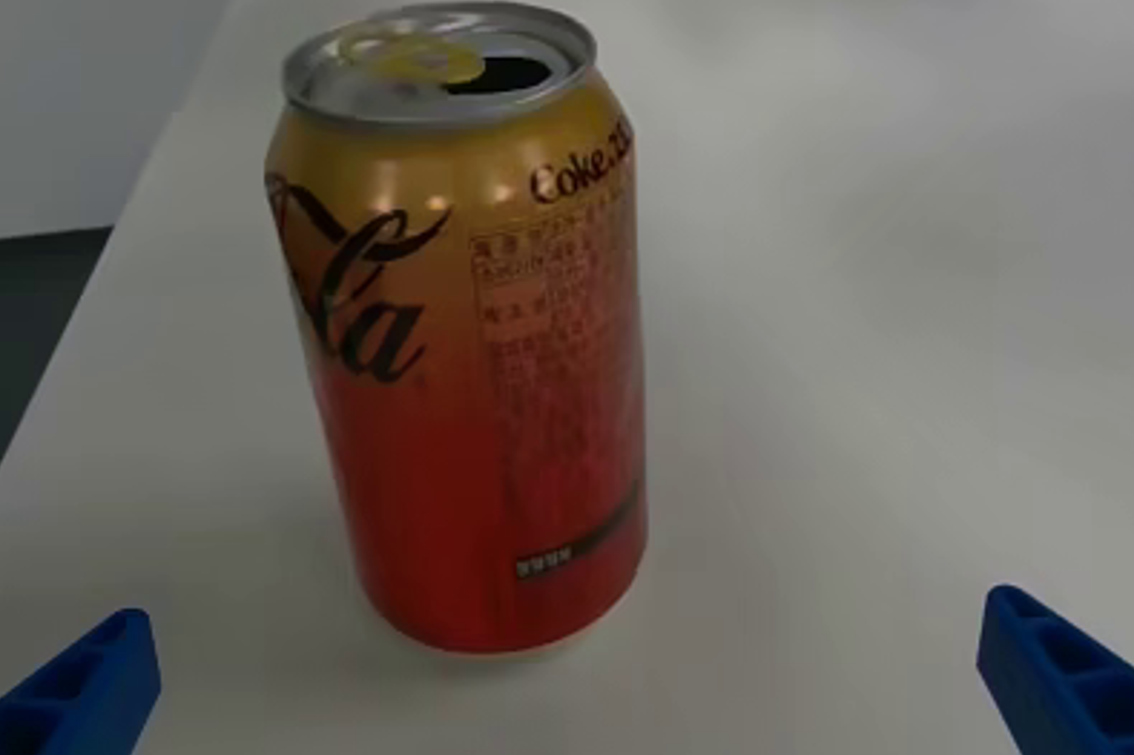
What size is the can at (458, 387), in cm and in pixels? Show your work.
True span ≈ 12.8 cm
Endpoints: (444, 4), (469, 649)
Apparent span = √((469 − 444)² + (649 − 4)²) = 645 px
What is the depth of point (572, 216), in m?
0.185
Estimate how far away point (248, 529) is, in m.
0.272
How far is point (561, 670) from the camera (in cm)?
23.2
